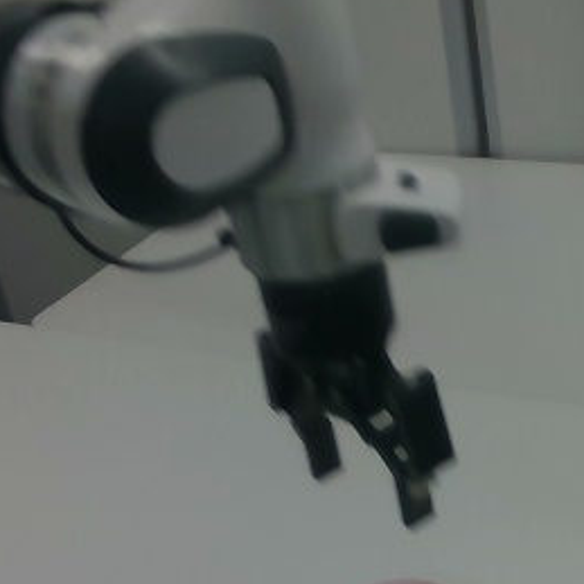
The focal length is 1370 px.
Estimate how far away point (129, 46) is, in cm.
62.9
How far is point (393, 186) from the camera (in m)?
0.738
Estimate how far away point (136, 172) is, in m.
0.632
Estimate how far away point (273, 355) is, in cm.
85.0
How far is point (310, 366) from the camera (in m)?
0.820
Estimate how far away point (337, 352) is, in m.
0.768
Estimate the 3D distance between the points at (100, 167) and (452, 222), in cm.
19.1
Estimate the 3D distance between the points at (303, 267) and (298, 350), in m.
0.056
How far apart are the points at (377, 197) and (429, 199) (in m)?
0.028
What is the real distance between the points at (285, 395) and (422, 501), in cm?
12.7
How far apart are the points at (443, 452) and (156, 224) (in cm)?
21.8
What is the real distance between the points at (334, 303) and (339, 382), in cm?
5.9
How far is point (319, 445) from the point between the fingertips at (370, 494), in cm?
4.9
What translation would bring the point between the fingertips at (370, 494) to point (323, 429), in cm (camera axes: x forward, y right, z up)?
1.6, -3.1, 4.2
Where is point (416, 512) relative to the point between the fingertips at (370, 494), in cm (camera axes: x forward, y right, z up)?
-4.7, 2.9, -0.9
